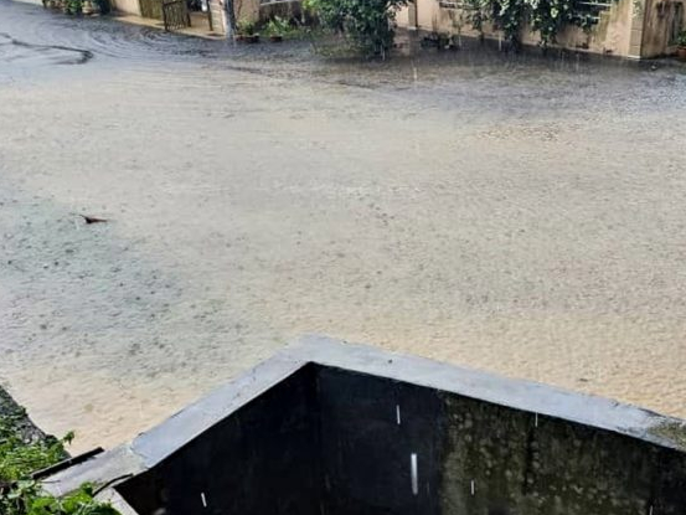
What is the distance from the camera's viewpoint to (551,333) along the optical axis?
549cm

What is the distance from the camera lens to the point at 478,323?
5.68 m

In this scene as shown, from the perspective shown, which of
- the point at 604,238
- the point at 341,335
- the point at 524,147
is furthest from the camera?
the point at 524,147

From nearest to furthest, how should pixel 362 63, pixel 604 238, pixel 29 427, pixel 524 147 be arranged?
pixel 29 427, pixel 604 238, pixel 524 147, pixel 362 63

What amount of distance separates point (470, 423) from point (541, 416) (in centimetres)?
34

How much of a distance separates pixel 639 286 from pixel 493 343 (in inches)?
58.7

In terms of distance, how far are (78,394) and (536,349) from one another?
308cm

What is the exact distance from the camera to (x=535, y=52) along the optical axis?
47.9 ft

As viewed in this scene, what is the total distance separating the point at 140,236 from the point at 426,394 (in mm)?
4847

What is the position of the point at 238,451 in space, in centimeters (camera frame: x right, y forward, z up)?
(-45, 351, -85)

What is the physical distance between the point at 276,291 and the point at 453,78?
7.90m

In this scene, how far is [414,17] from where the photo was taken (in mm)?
17630

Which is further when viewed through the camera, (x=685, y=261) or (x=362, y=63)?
(x=362, y=63)

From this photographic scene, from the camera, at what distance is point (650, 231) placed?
22.6 feet

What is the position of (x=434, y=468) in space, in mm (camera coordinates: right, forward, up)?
(430, 3577, -976)

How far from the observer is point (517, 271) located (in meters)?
6.40

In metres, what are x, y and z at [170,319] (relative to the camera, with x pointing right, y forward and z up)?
(-1.31, 6.11, -0.47)

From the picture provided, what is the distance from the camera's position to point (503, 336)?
5.48 m

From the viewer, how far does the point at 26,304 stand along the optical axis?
21.3 feet

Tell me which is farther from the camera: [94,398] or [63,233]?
[63,233]

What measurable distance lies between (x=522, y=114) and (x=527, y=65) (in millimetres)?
3360

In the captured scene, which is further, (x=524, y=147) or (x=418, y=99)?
(x=418, y=99)

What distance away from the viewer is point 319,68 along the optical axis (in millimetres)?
14388
